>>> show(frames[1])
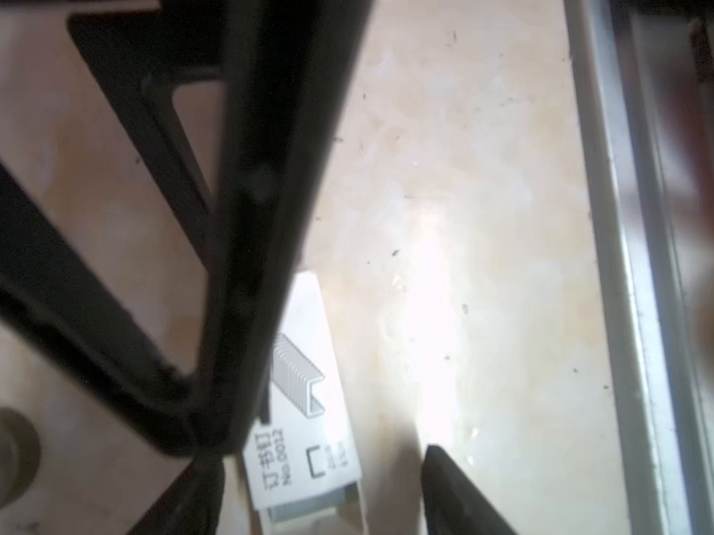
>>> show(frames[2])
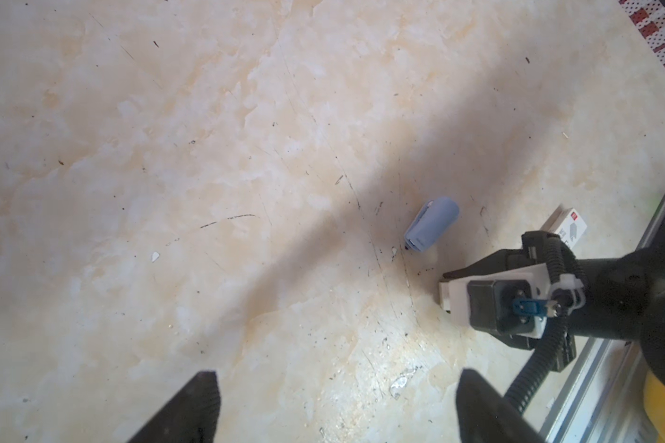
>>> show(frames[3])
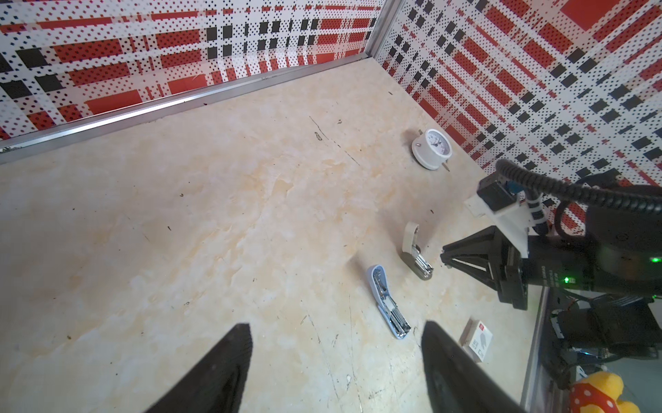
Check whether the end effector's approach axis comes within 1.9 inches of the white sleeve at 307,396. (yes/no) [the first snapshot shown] Yes.
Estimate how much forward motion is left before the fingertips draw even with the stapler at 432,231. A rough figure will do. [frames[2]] 8 inches or so.
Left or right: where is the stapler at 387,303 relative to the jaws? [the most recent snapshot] Looks like right.
